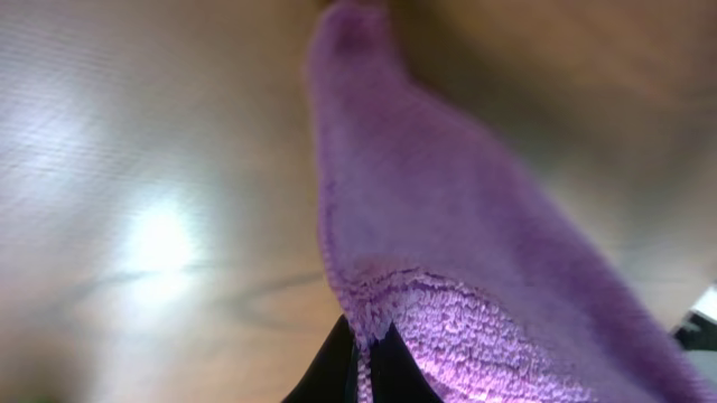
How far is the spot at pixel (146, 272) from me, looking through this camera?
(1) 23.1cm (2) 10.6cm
1
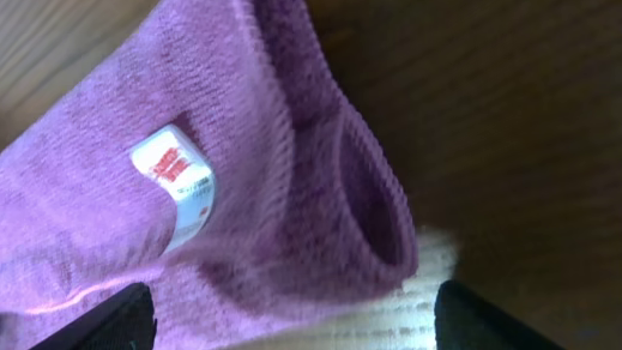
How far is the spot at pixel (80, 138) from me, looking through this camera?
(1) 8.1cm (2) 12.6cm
2
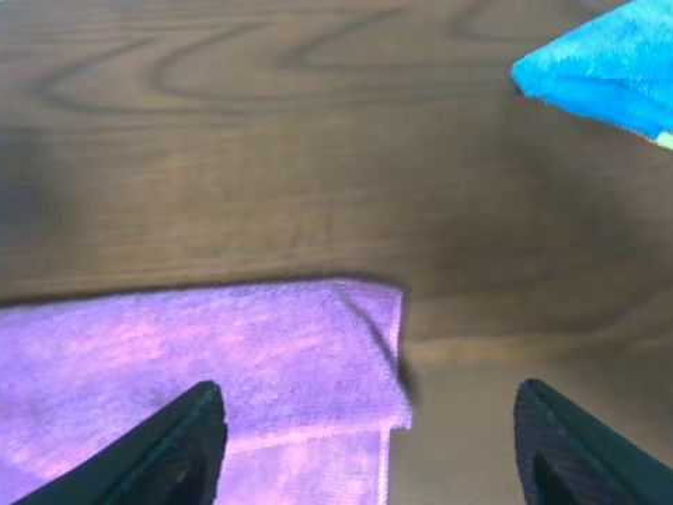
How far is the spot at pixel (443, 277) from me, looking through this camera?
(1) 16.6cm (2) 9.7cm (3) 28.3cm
3
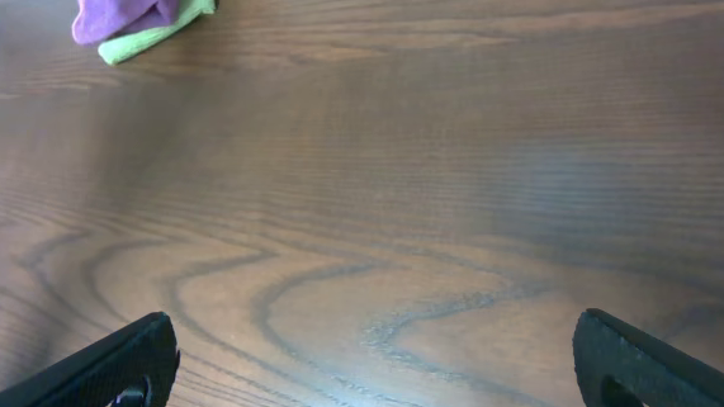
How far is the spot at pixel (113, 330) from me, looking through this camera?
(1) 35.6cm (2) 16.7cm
1
